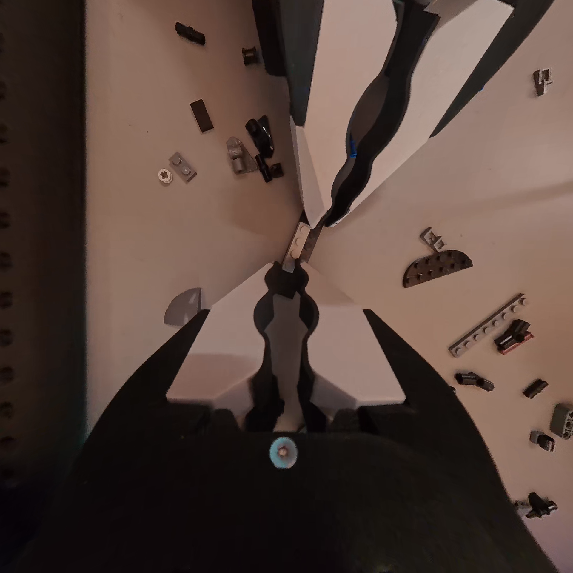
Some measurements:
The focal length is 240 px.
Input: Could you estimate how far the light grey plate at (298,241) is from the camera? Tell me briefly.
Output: 6.1 in or so.
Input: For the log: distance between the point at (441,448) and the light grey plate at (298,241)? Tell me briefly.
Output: Around 4.9 in.
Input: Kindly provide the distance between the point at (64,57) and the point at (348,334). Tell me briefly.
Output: Close to 8.2 in.
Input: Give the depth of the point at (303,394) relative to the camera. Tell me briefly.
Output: About 6.6 in.
